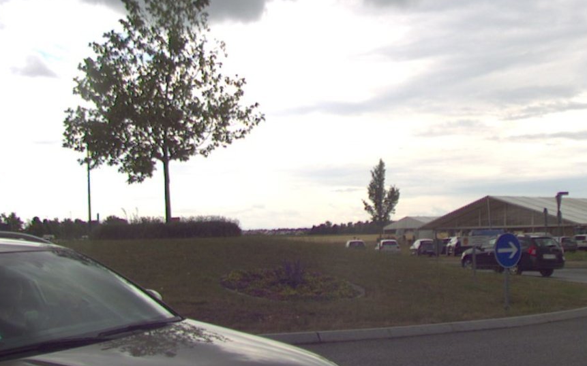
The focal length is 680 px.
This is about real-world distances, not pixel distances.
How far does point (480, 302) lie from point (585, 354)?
14.8 ft

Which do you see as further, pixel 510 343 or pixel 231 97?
pixel 231 97

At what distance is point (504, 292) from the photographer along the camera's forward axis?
45.5 ft

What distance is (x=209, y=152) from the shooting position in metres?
20.5

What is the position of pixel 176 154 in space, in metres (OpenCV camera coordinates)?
(-3.42, -0.81, 19.81)

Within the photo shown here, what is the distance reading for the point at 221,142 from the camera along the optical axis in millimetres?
21154

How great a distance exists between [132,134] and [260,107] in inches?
142

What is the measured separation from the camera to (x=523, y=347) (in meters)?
8.07

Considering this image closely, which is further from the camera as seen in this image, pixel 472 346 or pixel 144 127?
pixel 144 127

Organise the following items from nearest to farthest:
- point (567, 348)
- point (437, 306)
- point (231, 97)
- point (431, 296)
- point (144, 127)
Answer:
point (567, 348), point (437, 306), point (431, 296), point (144, 127), point (231, 97)

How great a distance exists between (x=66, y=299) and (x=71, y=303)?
0.03m

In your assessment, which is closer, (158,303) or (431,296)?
(158,303)

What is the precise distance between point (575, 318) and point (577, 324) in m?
0.64

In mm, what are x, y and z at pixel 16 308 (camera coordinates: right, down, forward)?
(-1652, 726, 3980)

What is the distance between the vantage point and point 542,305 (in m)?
12.2

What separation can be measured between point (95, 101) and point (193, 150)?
3.47 metres

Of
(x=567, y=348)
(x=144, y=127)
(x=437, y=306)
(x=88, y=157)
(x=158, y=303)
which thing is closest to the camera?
(x=158, y=303)

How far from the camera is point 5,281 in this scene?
3.91 metres

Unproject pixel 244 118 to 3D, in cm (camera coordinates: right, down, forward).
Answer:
(-137, -174, 1913)

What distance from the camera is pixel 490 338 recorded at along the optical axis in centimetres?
873

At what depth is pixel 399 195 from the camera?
3901cm

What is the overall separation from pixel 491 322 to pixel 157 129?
1495 cm

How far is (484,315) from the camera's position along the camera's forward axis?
1083cm
